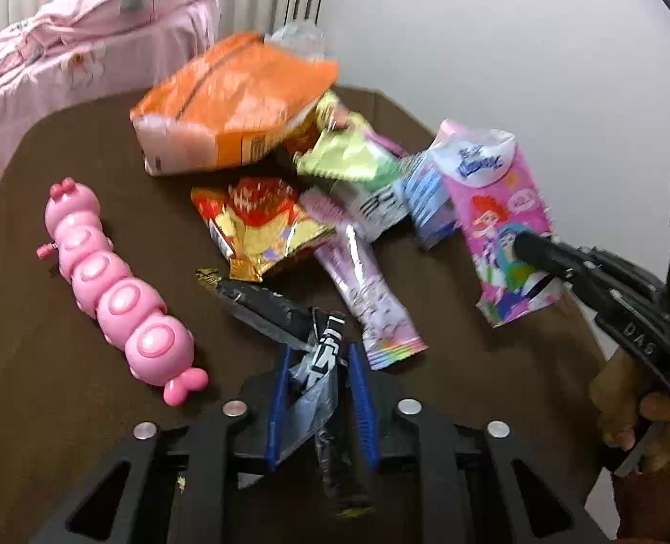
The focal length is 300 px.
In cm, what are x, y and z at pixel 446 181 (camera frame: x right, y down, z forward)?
(6.4, -5.1, 15.5)

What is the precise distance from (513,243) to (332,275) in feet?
0.355

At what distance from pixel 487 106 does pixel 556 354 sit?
2.449ft

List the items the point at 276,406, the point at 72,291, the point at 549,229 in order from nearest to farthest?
1. the point at 276,406
2. the point at 72,291
3. the point at 549,229

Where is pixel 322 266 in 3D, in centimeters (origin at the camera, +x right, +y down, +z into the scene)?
(-0.7, -0.3, 17.0)

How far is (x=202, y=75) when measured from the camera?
15.4 centimetres

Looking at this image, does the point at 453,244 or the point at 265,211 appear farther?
the point at 453,244

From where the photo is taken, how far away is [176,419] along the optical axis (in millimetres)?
100

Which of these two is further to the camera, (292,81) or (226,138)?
(292,81)

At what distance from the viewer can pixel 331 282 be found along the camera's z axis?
0.546 feet

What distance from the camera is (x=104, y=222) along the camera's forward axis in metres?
0.144

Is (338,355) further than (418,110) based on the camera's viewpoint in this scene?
No

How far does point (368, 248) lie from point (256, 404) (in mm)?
104

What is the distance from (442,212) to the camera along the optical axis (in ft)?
0.598

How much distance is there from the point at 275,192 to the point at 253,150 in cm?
3.1

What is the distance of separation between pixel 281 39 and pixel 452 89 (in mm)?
1209

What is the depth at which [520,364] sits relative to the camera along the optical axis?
17.0cm

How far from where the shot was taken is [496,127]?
0.645m

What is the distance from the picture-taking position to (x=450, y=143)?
15.3cm

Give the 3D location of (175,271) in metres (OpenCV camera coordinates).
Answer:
(-0.085, -0.001, 0.142)

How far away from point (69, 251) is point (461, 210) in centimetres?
21.0

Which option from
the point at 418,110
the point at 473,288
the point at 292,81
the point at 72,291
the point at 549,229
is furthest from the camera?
the point at 418,110

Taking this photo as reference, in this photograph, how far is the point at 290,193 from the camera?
170 mm
